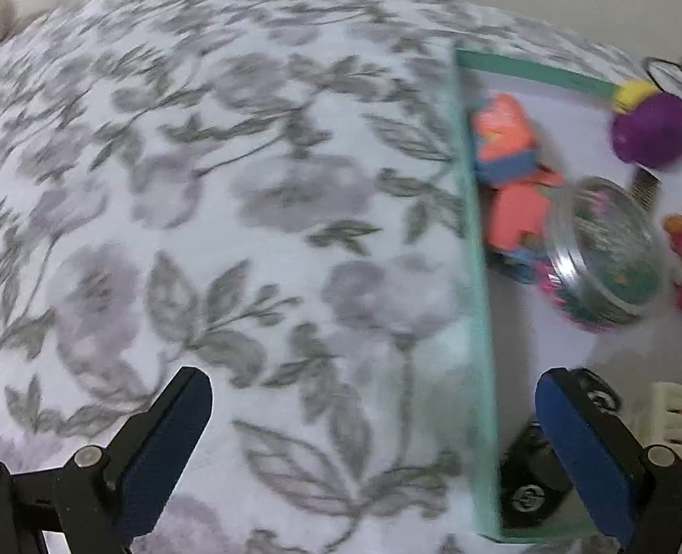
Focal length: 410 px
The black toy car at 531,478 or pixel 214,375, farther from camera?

pixel 214,375

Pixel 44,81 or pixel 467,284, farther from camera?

pixel 44,81

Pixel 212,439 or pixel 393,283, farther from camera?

pixel 393,283

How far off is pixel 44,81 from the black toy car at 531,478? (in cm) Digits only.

48.4

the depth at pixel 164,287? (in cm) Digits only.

18.7

